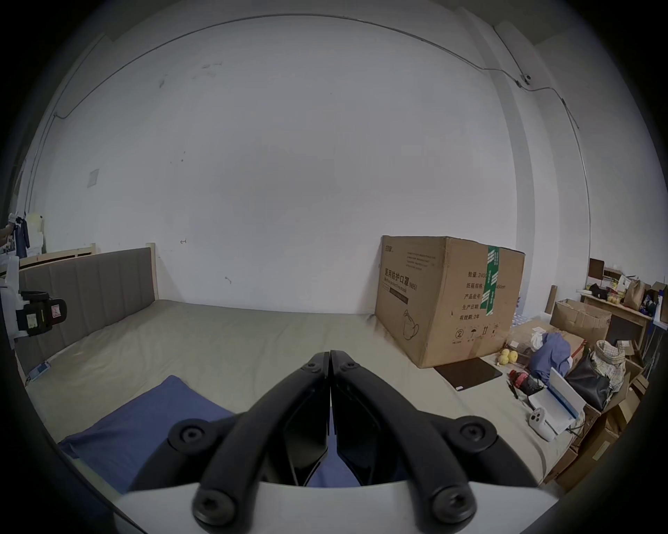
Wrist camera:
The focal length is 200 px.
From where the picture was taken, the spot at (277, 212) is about 42.4 inches away.
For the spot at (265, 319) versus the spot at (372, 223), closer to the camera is the spot at (265, 319).
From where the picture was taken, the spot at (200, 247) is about 40.9 inches away.
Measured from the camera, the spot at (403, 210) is 46.0 inches away.
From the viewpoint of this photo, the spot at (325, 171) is 42.3 inches away.
